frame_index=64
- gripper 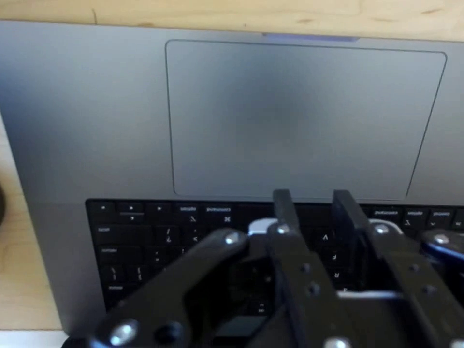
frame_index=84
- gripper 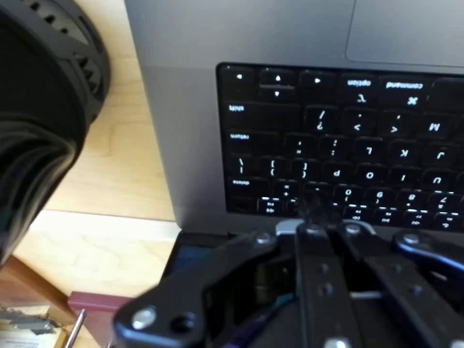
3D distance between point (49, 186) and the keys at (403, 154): 17.9 centimetres.
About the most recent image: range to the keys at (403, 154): 19.1 centimetres.
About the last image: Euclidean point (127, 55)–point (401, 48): 13.4 centimetres.
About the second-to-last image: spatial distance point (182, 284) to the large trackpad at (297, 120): 14.6 centimetres.
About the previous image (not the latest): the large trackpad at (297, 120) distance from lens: 21.7 centimetres.
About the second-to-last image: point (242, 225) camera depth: 25.4 centimetres.
